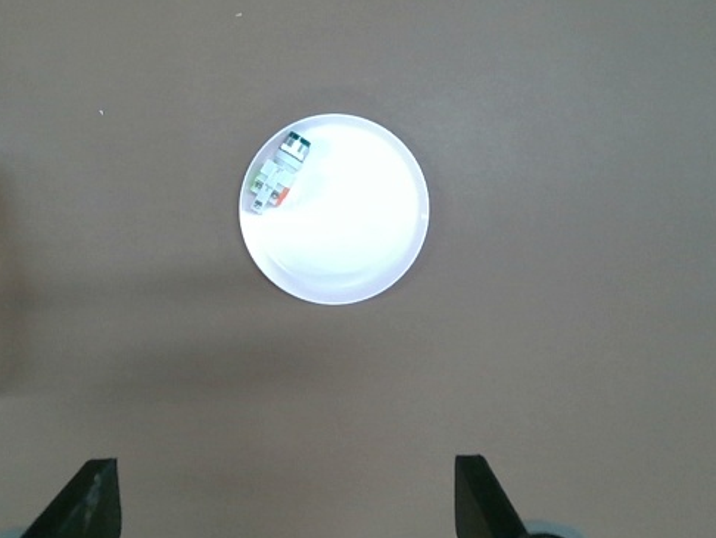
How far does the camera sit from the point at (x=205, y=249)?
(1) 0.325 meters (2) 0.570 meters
2
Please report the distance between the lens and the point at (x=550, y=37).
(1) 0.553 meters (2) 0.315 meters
1
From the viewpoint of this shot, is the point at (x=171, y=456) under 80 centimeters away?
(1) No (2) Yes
2
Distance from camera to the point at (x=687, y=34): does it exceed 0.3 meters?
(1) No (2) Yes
2
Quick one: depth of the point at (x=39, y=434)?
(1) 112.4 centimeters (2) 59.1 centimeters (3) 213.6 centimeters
2
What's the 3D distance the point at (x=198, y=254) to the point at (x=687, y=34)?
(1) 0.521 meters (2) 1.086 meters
1
